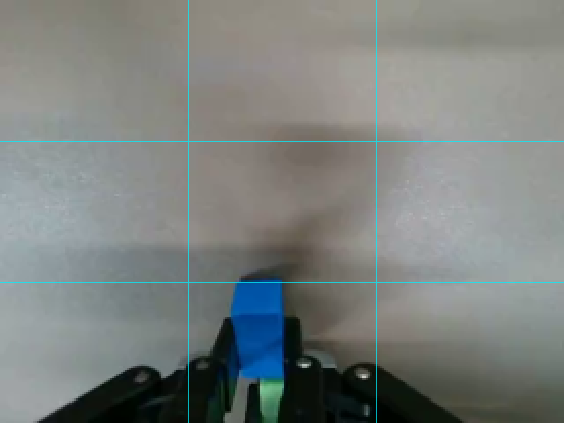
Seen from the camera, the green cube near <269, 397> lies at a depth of 13.8 cm.
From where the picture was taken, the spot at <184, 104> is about 11.3 cm away.
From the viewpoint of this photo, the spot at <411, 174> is 12.0 cm away.
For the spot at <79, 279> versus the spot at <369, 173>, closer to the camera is the spot at <369, 173>.
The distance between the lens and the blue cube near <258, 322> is 12.3 cm.
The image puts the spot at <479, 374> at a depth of 16.2 cm.
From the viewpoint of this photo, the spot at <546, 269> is 13.4 cm away.
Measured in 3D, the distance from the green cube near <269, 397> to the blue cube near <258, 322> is 3.9 cm.
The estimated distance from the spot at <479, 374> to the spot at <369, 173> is 11.9 cm.
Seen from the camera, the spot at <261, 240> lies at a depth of 13.5 cm.
